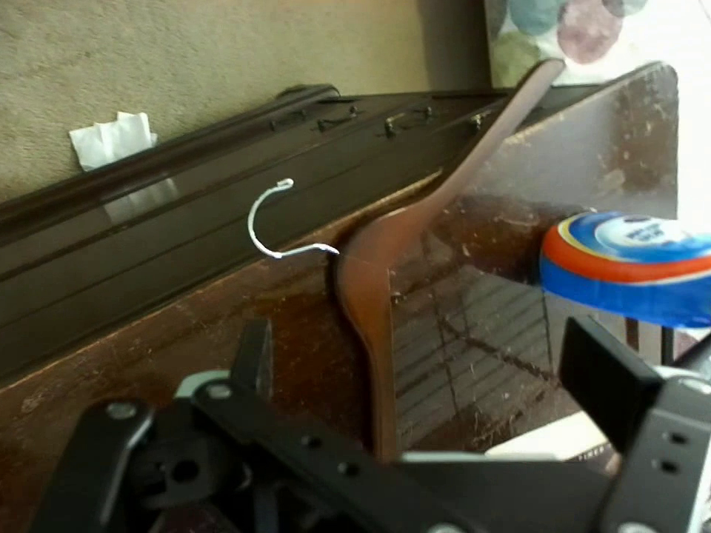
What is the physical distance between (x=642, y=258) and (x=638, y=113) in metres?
0.18

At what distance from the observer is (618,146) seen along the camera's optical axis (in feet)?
1.82

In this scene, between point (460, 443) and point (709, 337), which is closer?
point (709, 337)

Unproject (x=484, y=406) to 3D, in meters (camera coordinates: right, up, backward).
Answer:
(0.125, -0.137, -0.541)

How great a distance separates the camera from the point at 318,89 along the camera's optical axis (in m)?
1.18

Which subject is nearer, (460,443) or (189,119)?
(460,443)

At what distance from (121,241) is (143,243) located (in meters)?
0.06

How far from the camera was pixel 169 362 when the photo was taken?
350 millimetres

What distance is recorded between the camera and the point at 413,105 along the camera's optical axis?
2.766 feet

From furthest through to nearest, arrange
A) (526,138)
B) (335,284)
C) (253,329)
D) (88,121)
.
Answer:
1. (88,121)
2. (526,138)
3. (335,284)
4. (253,329)

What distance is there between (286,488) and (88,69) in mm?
1037

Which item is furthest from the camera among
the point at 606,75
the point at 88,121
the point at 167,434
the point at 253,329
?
the point at 606,75

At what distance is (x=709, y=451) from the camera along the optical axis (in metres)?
0.09

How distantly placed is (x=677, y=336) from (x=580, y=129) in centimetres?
30.1

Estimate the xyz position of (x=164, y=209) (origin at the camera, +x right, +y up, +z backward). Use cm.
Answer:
(-22.9, 6.9, -63.4)

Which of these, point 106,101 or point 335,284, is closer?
point 335,284

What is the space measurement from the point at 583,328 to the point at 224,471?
101 mm

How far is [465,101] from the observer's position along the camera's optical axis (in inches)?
31.01

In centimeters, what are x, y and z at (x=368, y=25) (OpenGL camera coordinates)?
(2.8, 55.2, -125.3)

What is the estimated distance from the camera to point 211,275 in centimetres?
36.6

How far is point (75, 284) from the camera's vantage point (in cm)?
44.8

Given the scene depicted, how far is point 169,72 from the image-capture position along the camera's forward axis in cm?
101.8

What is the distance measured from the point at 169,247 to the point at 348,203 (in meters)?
0.17
